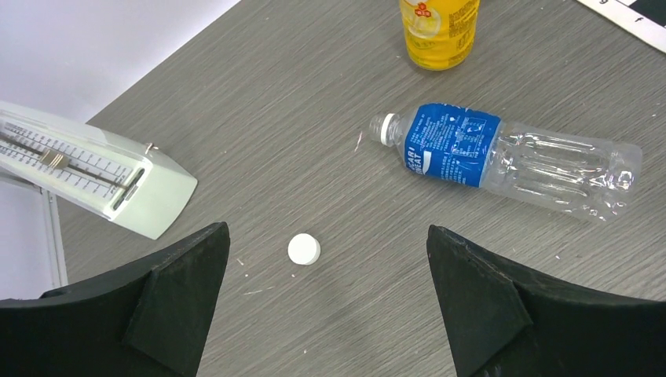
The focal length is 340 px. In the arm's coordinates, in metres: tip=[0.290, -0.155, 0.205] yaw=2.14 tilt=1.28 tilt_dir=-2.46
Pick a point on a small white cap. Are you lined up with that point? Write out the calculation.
Small white cap: at (304, 249)
Going straight down, the gripper lands at: (396, 281)
Gap right in the picture ≈ -0.087 m
Gap up in the picture ≈ 0.032 m
Picture right, in the arm's axes = (cos(yaw), sin(yaw)) = (cos(2.14), sin(2.14)) = (-0.539, 0.842)
Picture up, in the arm's axes = (-sin(yaw), cos(yaw)) = (-0.842, -0.539)
Move = gap right × picture right + gap up × picture up = -0.087 × (-0.539, 0.842) + 0.032 × (-0.842, -0.539) = (0.020, -0.091) m
New position = tip + move = (0.290, -0.155) + (0.020, -0.091) = (0.310, -0.246) m
Length of the move = √(0.020² + (-0.091)²) = 0.093 m
Lined up (within 0.02 m)? 0.093 ≥ 0.02, so no
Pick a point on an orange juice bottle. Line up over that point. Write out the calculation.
Orange juice bottle: at (437, 20)
Going straight down, the gripper lands at: (396, 281)
Gap right in the picture ≈ 0.065 m
Gap up in the picture ≈ 0.204 m
Picture right, in the arm's axes = (cos(yaw), sin(yaw)) = (cos(2.14), sin(2.14)) = (-0.539, 0.842)
Picture up, in the arm's axes = (-sin(yaw), cos(yaw)) = (-0.842, -0.539)
Move = gap right × picture right + gap up × picture up = 0.065 × (-0.539, 0.842) + 0.204 × (-0.842, -0.539) = (-0.207, -0.055) m
New position = tip + move = (0.290, -0.155) + (-0.207, -0.055) = (0.083, -0.210) m
Length of the move = √((-0.207)² + (-0.055)²) = 0.214 m
Lined up to begin with (within 0.02 m)? 0.214 ≥ 0.02, so no
